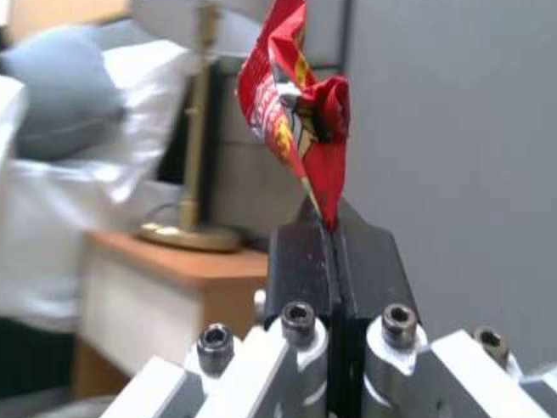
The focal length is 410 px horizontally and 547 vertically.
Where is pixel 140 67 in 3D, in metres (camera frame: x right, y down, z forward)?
(-0.322, -0.247, 0.962)

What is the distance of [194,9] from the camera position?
2.982 feet

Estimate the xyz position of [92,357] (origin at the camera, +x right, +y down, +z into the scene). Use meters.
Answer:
(-0.367, 0.219, 0.816)

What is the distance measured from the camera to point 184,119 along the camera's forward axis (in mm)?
1042

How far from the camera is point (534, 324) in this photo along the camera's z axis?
21.94 inches

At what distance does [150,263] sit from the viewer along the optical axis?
0.622 meters

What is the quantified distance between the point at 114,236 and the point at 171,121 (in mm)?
297

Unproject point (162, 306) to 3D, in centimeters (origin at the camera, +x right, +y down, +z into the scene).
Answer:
(-16.6, 10.5, 59.3)

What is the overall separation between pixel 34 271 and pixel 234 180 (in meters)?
0.446

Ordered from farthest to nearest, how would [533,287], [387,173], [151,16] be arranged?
1. [151,16]
2. [387,173]
3. [533,287]

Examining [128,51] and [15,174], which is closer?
[15,174]

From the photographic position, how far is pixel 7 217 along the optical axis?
720 millimetres

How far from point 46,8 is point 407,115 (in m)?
1.902

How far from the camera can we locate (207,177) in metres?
1.028

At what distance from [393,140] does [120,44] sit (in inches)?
42.86

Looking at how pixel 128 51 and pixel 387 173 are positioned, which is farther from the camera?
pixel 128 51

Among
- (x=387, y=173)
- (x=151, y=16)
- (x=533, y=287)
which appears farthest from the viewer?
(x=151, y=16)

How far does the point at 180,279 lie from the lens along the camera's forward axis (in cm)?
57.0

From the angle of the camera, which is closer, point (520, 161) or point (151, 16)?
point (520, 161)

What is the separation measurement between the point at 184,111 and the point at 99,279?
42.2 centimetres

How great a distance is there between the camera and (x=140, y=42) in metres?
1.328

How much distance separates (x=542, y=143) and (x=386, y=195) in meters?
0.246

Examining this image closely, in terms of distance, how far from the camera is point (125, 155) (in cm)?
90.2
